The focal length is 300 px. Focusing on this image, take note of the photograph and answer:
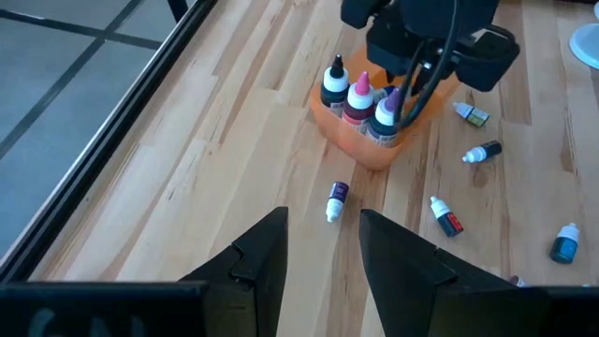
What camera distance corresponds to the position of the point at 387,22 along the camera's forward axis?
288 millimetres

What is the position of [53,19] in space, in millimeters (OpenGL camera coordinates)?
(-1555, 955, -1885)

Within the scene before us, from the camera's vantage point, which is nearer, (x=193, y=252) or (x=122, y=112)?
(x=193, y=252)

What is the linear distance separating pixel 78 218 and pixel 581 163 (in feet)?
2.081

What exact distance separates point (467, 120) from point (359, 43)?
0.692 ft

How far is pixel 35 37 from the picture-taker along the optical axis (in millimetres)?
1798

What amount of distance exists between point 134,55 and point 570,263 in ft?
6.527

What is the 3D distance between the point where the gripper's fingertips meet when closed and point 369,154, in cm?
25.5

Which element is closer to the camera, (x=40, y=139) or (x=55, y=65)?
(x=40, y=139)

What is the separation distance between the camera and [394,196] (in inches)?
14.56

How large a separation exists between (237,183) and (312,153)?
0.105 metres

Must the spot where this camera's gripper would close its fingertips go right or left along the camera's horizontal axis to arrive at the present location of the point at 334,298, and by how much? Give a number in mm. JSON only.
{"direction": "right", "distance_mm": 25}

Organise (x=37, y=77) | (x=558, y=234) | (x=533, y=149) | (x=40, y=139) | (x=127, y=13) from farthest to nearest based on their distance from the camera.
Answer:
(x=127, y=13) > (x=37, y=77) > (x=40, y=139) > (x=533, y=149) > (x=558, y=234)

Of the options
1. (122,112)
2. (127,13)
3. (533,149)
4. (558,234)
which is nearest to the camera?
(558,234)

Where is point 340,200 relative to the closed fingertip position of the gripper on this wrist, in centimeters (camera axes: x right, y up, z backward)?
(3.5, -1.5, -24.1)

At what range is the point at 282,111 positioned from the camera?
43.7 cm

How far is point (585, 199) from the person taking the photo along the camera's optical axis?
0.359 m

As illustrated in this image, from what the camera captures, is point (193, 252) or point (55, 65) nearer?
point (193, 252)

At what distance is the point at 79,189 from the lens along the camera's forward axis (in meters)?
0.376

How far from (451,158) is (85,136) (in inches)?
63.28

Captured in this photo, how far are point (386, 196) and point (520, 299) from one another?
338 mm

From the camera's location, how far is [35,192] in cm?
129.4

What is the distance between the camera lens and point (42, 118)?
1.494 metres

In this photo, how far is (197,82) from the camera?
18.44 inches

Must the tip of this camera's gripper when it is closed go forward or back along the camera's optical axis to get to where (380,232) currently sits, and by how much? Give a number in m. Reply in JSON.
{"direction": "back", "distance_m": 0.023}

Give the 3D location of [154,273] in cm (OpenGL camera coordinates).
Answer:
(-16.2, -11.3, -33.3)

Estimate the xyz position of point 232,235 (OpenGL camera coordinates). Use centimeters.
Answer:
(-8.0, -7.4, -35.2)
